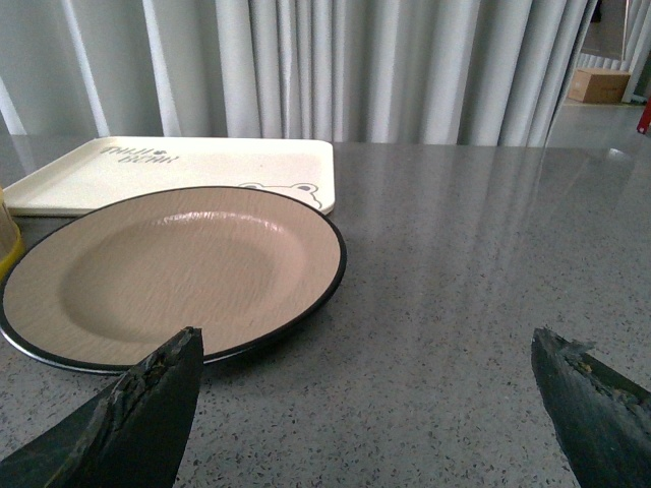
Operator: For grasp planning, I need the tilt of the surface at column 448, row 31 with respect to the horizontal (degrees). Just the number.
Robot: 83
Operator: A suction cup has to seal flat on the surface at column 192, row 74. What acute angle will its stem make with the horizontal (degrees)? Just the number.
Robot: 5
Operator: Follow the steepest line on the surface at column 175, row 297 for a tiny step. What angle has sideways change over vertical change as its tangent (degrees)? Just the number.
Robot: 84
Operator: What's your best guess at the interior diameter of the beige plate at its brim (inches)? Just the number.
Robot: 7.9
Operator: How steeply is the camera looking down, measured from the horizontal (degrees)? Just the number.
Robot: 29
